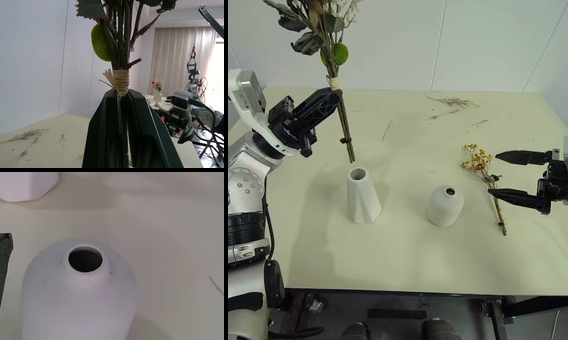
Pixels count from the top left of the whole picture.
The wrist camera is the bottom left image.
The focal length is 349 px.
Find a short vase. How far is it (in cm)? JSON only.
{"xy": [78, 313], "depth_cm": 18.0}
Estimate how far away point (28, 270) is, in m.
0.191
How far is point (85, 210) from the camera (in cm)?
35.0
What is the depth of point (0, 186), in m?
0.332
